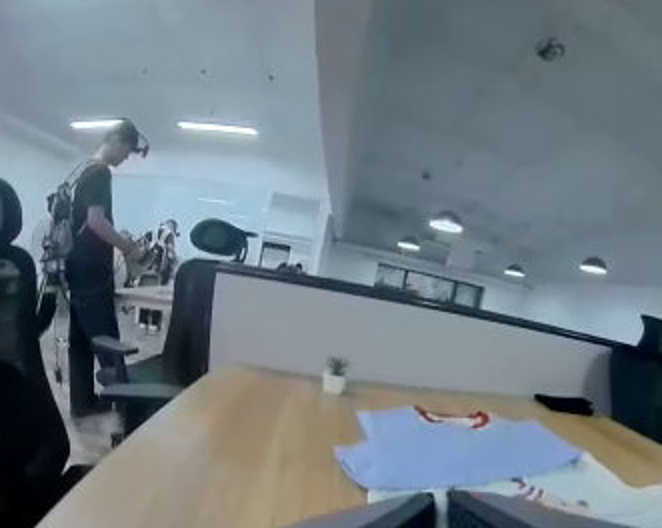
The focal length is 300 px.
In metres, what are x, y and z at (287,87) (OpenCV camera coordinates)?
(-0.715, -2.493, 4.373)

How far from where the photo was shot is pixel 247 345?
82.0cm

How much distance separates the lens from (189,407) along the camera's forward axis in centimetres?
52.0

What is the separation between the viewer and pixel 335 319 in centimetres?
81.8

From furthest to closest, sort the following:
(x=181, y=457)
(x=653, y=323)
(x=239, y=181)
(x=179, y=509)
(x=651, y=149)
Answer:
(x=239, y=181), (x=651, y=149), (x=653, y=323), (x=181, y=457), (x=179, y=509)

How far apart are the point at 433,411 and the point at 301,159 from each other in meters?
5.278

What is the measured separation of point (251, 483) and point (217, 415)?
0.674 ft

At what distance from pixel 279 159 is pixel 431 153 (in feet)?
8.169

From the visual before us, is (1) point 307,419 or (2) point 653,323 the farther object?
(2) point 653,323

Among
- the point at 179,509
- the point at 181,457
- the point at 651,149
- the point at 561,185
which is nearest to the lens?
the point at 179,509

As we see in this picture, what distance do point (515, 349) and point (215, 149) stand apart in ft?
18.940

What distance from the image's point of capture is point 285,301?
0.824 m

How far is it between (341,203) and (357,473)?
14.637 ft

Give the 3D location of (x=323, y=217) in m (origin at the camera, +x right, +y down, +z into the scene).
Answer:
(-0.142, -0.783, 5.319)

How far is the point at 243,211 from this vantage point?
5423 millimetres

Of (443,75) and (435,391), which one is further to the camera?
(443,75)

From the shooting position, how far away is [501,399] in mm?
739

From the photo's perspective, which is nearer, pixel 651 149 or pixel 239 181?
pixel 651 149

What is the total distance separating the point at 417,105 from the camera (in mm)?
3814

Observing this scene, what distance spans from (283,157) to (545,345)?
5266mm

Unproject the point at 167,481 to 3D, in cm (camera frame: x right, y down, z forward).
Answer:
(-21.8, 23.8, 30.7)

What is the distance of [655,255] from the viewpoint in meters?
3.776

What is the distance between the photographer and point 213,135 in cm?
544.5
